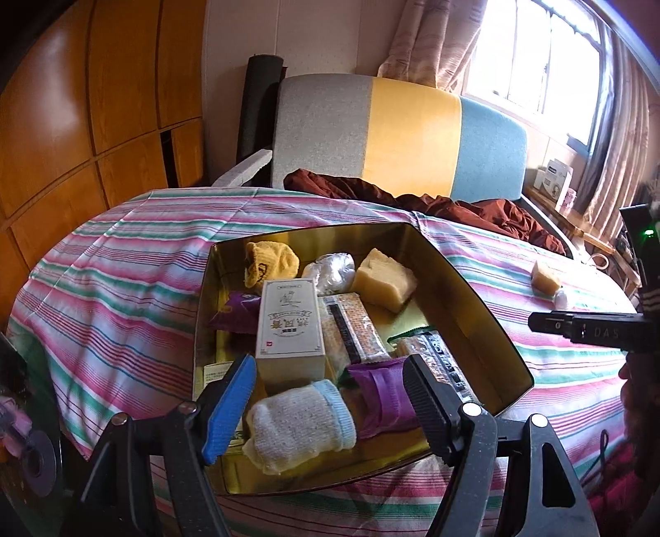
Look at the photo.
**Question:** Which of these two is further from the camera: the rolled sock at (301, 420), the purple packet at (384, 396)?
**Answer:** the purple packet

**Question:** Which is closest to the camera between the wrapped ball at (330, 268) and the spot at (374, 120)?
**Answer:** the wrapped ball at (330, 268)

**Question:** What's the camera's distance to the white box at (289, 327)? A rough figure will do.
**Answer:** 8 inches

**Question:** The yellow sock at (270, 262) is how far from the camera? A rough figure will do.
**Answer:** 11 inches

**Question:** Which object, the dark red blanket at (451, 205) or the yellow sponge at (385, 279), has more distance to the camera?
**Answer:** the dark red blanket

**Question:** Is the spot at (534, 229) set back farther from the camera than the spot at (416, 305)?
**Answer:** yep

